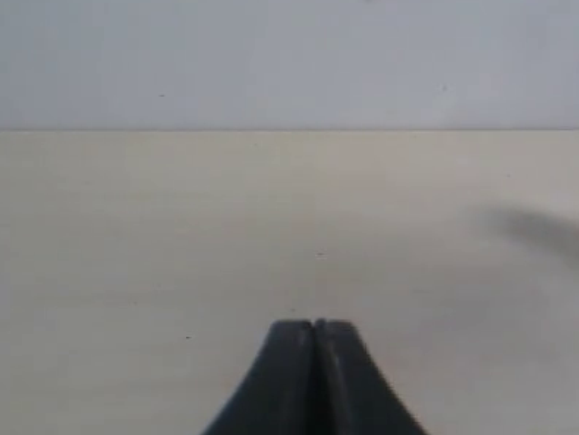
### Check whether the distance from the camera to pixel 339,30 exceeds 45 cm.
Yes

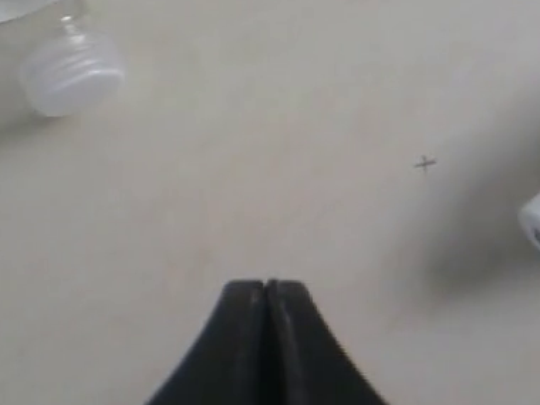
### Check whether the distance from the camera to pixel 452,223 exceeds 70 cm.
No

